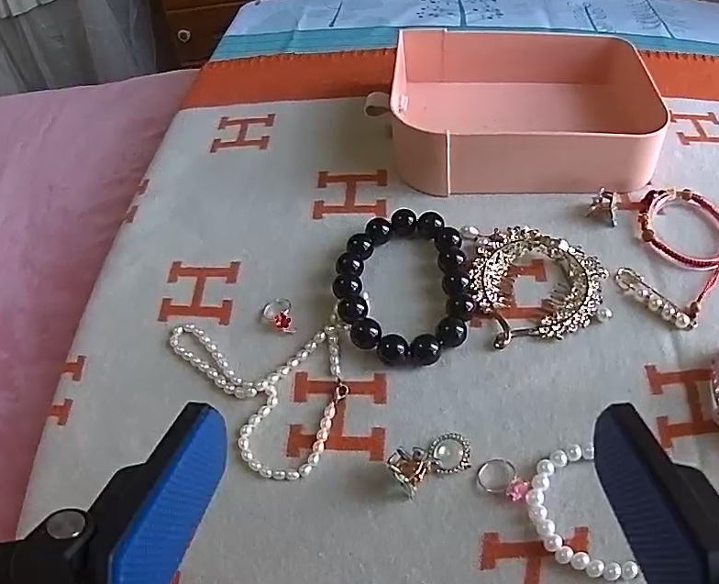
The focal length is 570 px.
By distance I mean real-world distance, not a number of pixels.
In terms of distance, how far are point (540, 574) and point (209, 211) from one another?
29.2 cm

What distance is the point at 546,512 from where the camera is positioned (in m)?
0.222

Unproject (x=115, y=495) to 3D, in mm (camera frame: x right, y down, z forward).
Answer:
(-42, 35, 85)

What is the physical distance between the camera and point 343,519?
0.774 feet

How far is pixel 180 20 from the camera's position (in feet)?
4.177

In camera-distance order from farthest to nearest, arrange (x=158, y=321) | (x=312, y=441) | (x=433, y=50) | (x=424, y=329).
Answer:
(x=433, y=50) > (x=158, y=321) > (x=424, y=329) > (x=312, y=441)

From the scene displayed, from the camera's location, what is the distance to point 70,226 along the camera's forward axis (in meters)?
0.576

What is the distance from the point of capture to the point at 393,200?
351 millimetres

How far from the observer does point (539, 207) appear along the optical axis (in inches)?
13.04

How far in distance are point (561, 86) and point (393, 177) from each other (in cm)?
16.6

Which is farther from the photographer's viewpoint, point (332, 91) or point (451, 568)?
point (332, 91)

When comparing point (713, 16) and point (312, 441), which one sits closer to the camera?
point (312, 441)

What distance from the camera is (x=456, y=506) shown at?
0.763 ft

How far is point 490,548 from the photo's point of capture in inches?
8.60

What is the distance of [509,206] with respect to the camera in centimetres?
33.5

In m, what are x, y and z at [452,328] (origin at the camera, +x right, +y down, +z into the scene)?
(0.046, 0.018, 0.275)

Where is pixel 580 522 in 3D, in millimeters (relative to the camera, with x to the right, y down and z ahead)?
(94, 103, 218)

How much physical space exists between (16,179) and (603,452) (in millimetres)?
771

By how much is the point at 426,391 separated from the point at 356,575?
95 millimetres

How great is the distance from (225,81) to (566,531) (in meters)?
0.437

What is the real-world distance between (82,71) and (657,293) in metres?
1.481

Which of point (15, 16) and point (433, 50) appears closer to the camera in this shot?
point (433, 50)

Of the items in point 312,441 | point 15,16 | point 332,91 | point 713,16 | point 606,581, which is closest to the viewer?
point 606,581
